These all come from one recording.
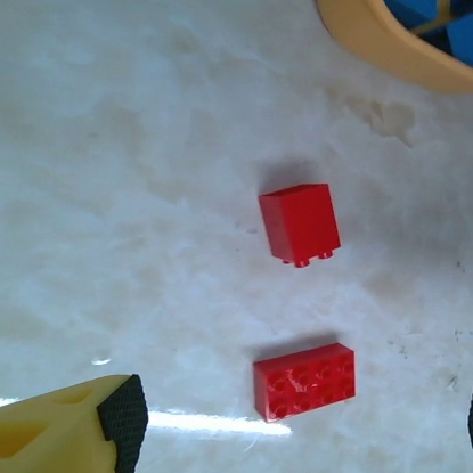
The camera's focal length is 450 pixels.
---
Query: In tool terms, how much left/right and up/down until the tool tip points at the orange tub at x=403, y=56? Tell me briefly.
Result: 54 mm right and 52 mm up, roughly.
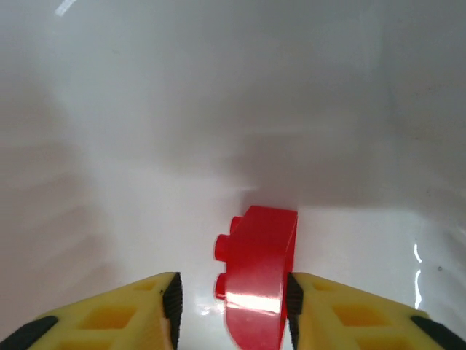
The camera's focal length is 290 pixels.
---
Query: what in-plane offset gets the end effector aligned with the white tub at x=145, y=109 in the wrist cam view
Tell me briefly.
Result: Jog 36 mm left and 47 mm up.
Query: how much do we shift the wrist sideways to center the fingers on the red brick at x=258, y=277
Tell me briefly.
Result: Around 7 mm right.
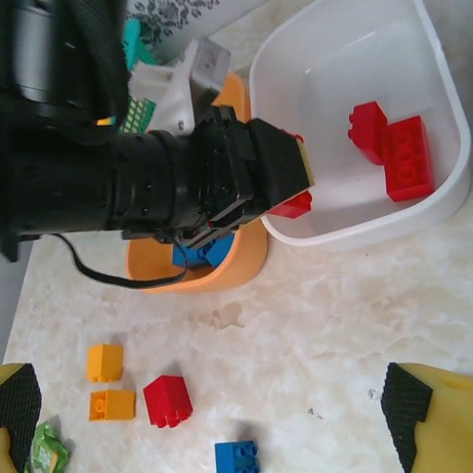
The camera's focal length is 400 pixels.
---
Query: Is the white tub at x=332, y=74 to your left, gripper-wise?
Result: no
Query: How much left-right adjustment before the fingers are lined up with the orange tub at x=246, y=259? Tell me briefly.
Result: About 34 mm right.
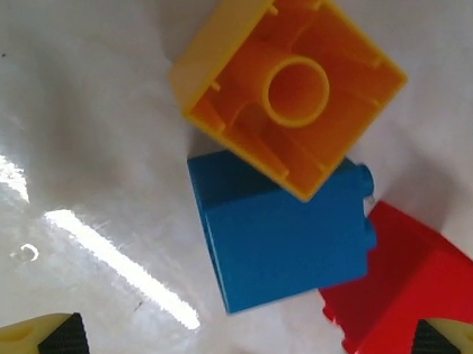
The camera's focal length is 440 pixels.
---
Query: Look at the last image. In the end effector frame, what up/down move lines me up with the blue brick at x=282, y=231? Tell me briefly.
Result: A correction of 15 mm up.
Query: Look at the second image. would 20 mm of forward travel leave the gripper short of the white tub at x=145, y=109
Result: yes
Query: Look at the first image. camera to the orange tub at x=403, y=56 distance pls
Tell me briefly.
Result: It's roughly 255 mm from the lens.
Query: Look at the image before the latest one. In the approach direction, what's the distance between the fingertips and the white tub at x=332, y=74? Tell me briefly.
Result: The white tub at x=332, y=74 is 383 mm ahead.
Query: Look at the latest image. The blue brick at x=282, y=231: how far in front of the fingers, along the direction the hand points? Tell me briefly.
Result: Estimated 19 mm.
